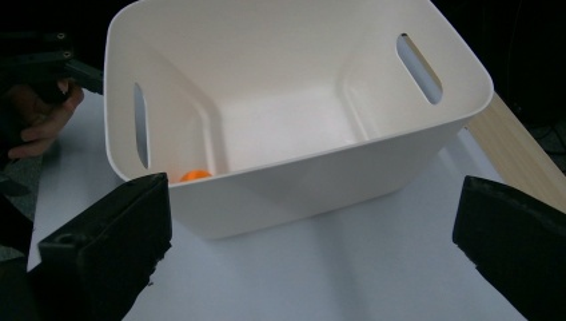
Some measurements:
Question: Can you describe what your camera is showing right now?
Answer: A white plastic bin with handle cutouts sits on a pale surface, with a rounded orange object partly visible inside it. Two dark gripper fingers reach in from the lower left and right. A person's hand can be seen at the left edge, and there is a strip of light wood on the right.

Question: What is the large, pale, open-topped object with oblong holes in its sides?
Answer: It is a plastic storage bin with handle cutouts.

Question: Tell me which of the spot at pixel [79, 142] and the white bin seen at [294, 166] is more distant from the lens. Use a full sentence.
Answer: Of the spot at pixel [79, 142] and the white bin seen at [294, 166], the one sitting further away is the spot at pixel [79, 142].

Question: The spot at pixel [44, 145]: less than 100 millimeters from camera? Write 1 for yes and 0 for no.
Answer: 0

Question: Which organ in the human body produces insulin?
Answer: The pancreas

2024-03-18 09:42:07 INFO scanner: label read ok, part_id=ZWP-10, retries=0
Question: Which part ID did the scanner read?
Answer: ZWP-10

